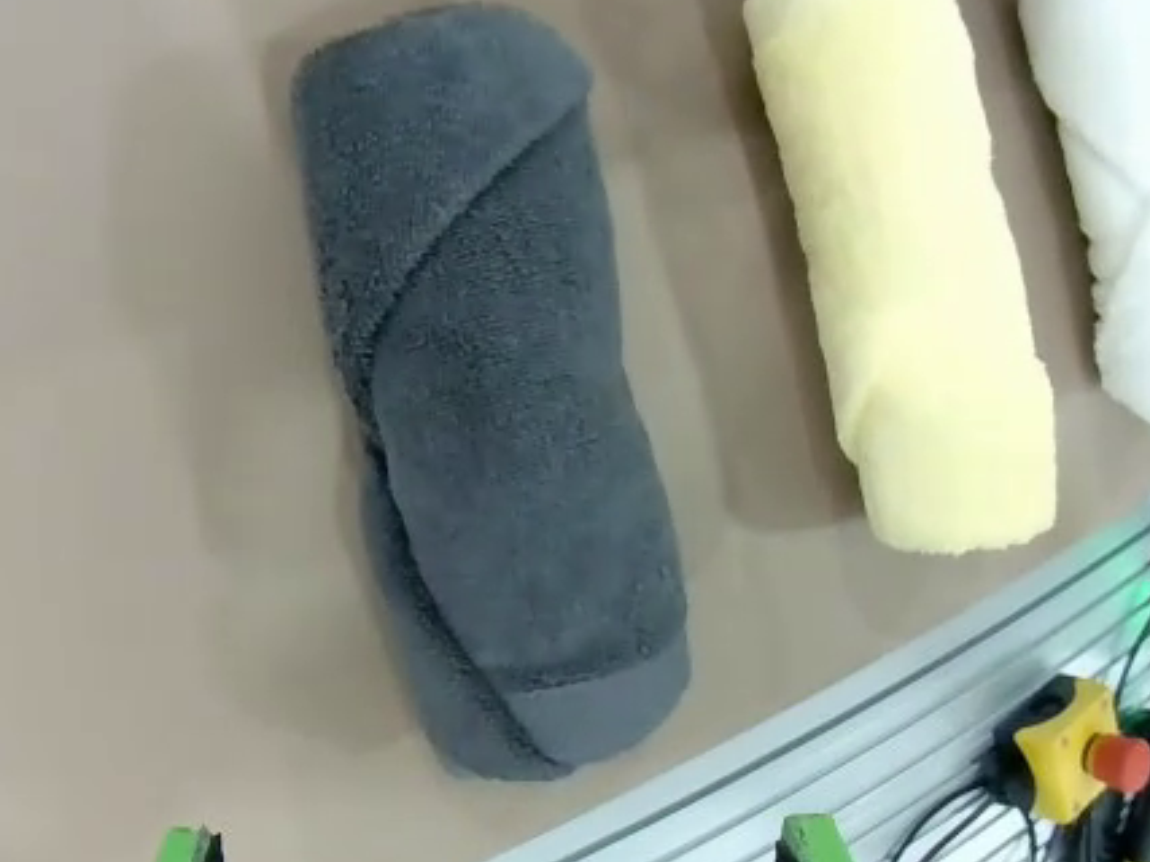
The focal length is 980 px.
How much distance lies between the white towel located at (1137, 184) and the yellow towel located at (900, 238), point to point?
Around 16.1 cm.
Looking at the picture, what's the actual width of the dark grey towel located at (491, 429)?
Around 7.4 cm.
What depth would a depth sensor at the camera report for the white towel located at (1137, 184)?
Around 32.9 cm.
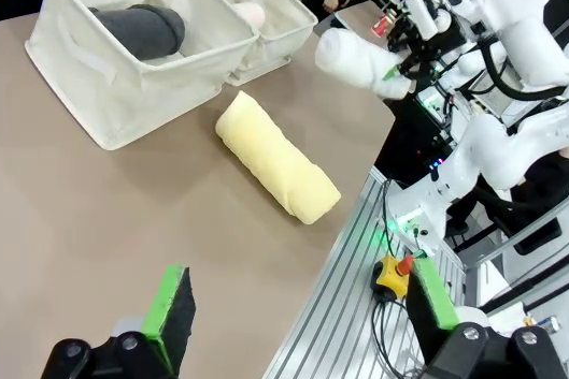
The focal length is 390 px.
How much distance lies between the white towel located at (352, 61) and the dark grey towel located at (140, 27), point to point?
Around 34.5 cm.
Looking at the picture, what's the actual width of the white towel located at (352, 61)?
Around 8.2 cm.
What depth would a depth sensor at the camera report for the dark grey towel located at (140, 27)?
Around 50.7 cm.
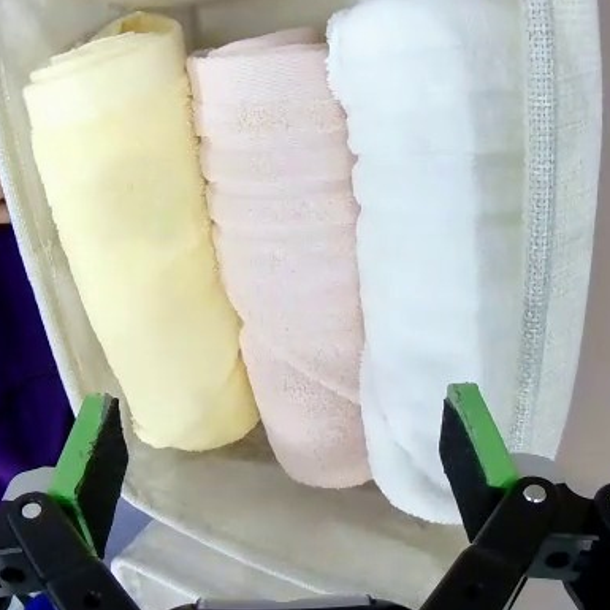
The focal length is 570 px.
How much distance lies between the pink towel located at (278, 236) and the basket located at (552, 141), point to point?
Around 12.9 cm.
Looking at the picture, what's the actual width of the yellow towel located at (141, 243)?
Around 6.7 cm.
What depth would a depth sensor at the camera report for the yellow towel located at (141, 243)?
Around 23.9 cm.
